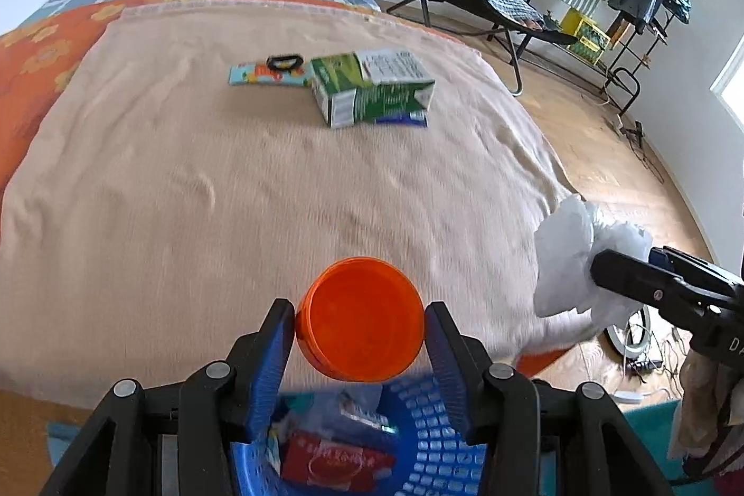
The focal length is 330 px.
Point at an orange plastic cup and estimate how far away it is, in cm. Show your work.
Pixel: (361, 318)
Edges: (357, 382), (362, 256)
Size in pixels = √((362 - 357)² + (382 - 256)²) = 126 px
Physical size ≈ 4.5 cm
Distance from the camera = focal length · physical size / size in pixels = 330 · 4.5 / 126 = 11.8 cm
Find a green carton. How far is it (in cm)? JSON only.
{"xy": [374, 85], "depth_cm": 27.0}
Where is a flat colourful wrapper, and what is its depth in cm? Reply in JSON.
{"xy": [269, 75], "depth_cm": 30.2}
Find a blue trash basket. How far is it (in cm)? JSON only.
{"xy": [424, 489], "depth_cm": 29.0}
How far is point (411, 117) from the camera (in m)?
0.329
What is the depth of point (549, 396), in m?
0.068
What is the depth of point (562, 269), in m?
0.120
